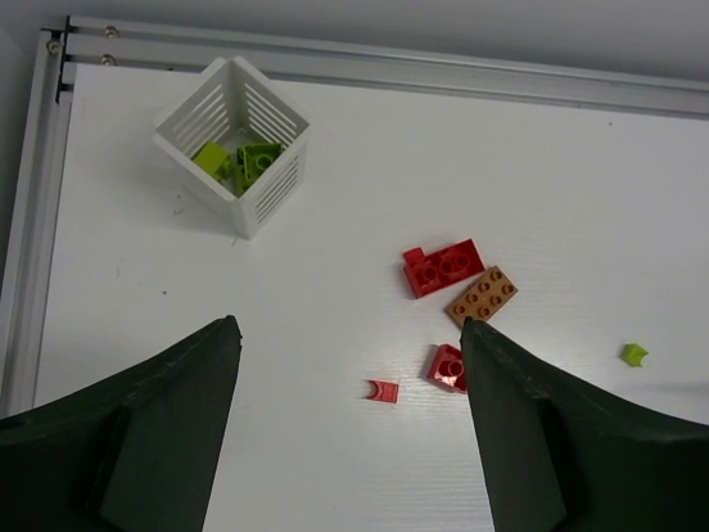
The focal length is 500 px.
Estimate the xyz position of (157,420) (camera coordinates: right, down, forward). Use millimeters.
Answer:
(-37, 29, 95)

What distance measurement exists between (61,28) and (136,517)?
0.57 m

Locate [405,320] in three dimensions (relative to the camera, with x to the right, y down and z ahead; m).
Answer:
(0.045, 0.048, 0.441)

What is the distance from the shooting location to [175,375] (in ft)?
0.34

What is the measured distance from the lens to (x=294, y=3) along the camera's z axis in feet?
1.57

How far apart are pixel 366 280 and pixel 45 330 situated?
10.23 inches

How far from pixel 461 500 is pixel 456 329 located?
143 mm

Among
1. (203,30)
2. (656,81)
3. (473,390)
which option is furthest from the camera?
(656,81)

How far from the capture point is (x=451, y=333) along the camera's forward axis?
444 millimetres

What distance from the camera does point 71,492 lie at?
6.8 centimetres

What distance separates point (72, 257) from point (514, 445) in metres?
0.41

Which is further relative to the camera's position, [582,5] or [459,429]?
[582,5]

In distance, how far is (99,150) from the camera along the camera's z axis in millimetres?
436

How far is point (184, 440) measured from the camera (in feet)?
0.35

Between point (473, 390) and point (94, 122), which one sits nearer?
point (473, 390)

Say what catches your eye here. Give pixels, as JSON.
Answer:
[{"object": "white basket", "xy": [269, 194]}]

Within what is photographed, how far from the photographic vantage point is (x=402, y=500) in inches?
16.09

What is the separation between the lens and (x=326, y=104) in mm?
474
